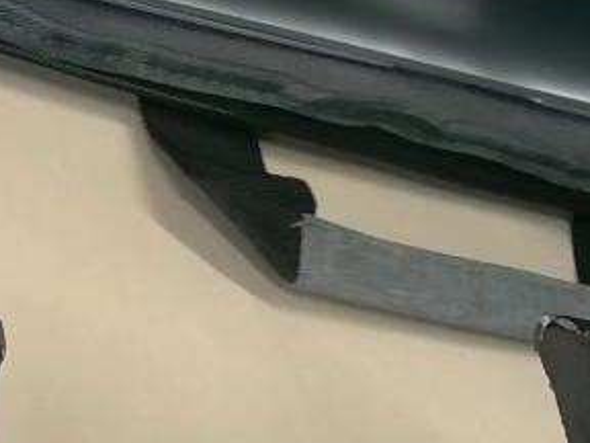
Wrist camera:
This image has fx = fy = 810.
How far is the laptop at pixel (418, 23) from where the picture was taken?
About 0.23 meters from the camera.
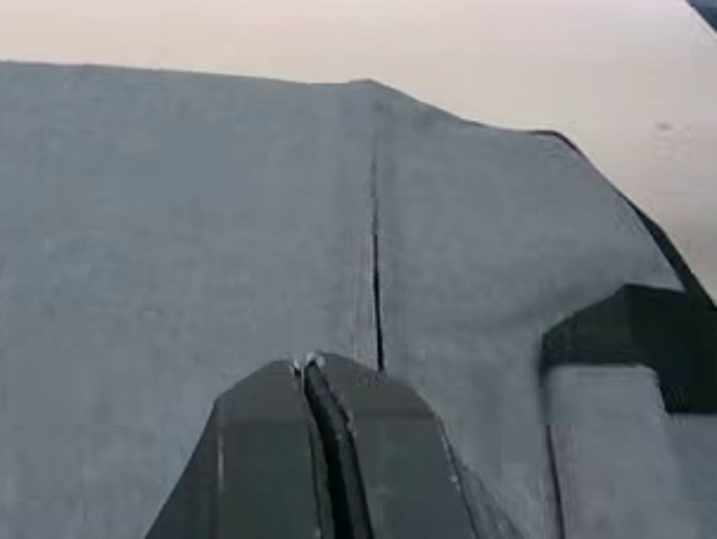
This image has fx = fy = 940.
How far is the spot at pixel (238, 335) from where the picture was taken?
About 0.19 meters from the camera.
